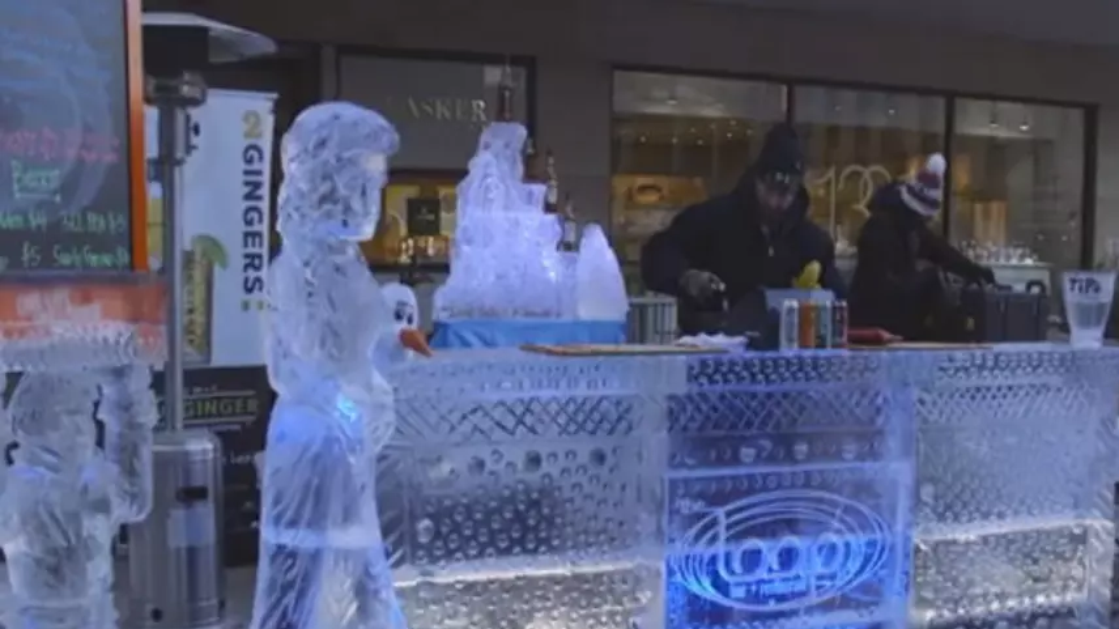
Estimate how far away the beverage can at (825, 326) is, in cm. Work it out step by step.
Endpoints: (824, 300), (825, 348)
Physical size ≈ 14.9 cm
Size in the image = sqrt((825 - 824)^2 + (348 - 300)^2) = 48 px
Focal length ≈ 1480 px
Distance from the camera = focal length * physical size / size in the image = 1480 * 14.9 / 48 = 459.4 cm
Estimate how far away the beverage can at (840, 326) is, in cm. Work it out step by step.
Endpoints: (840, 299), (839, 347)
Physical size ≈ 15.0 cm
Size in the image = sqrt((840 - 839)^2 + (347 - 299)^2) = 48 px
Distance from the camera = focal length * physical size / size in the image = 1480 * 15.0 / 48 = 462.5 cm
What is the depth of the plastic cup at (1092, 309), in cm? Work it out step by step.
Endpoints: (1088, 270), (1088, 346)
Physical size ≈ 26.3 cm
Size in the image = 346 - 270 = 76 px
Distance from the camera = focal length * physical size / size in the image = 1480 * 26.3 / 76 = 512.2 cm
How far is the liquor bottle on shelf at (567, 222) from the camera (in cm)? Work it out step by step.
Endpoints: (566, 195), (570, 250)
Physical size ≈ 20.1 cm
Size in the image = sqrt((570 - 566)^2 + (250 - 195)^2) = 55 px
Distance from the camera = focal length * physical size / size in the image = 1480 * 20.1 / 55 = 540.9 cm
